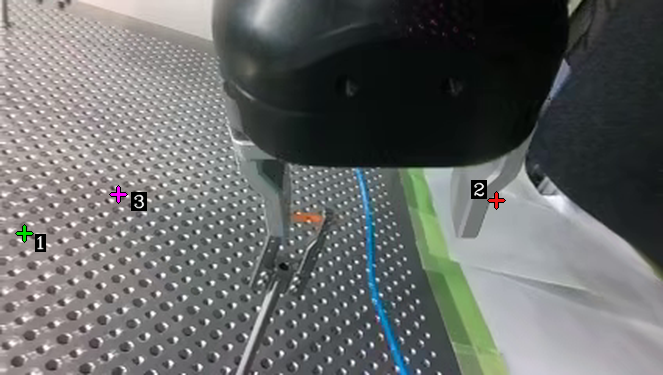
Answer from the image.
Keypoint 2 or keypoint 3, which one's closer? Keypoint 3 is nearer the lens.
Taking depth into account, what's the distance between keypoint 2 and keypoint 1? It comes to 61.2 centimetres.
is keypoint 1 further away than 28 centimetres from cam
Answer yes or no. yes
